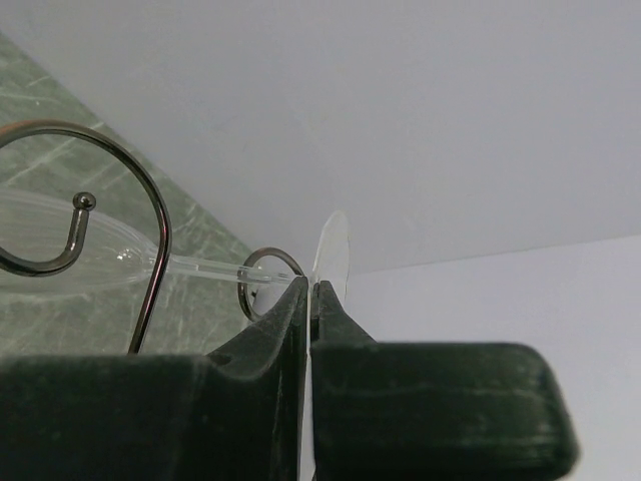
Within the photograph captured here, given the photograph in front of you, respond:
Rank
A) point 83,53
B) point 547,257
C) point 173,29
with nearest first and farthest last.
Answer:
point 173,29, point 83,53, point 547,257

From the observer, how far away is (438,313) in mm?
532

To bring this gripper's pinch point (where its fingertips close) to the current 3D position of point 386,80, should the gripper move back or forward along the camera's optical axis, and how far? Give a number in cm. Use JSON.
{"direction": "forward", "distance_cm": 22.8}

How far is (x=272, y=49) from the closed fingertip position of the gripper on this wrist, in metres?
0.30

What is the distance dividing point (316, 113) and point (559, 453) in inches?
16.63

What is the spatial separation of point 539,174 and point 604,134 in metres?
0.07

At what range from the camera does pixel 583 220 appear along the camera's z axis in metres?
0.47

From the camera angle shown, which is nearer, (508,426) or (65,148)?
(508,426)

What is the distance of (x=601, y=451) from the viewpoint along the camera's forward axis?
0.37 meters

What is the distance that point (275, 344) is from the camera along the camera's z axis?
0.08 metres

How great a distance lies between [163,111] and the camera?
0.46m

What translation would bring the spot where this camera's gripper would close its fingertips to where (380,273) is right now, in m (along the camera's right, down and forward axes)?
(0.085, 0.039, 0.470)

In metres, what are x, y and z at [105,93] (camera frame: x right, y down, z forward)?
(-0.253, -0.164, 0.444)

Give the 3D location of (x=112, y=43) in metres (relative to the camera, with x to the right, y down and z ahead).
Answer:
(-0.216, -0.195, 0.391)

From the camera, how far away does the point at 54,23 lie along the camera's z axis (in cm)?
38.2

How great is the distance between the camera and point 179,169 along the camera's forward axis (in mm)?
535

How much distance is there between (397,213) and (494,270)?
0.15 m

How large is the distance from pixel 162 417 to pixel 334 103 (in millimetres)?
408

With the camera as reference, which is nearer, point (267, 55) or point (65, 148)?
point (267, 55)

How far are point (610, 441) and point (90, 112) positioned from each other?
25.94 inches

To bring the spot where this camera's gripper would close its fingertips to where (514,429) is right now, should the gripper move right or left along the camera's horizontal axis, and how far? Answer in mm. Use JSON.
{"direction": "right", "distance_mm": 18}

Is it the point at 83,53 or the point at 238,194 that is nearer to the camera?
the point at 83,53

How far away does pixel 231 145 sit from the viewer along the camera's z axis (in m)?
0.48

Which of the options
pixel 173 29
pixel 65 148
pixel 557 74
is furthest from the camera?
pixel 65 148

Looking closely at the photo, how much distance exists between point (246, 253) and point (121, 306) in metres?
0.24

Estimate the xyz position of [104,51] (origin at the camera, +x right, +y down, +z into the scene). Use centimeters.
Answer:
(-22.9, -19.1, 40.0)

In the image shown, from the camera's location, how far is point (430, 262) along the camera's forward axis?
0.58 meters
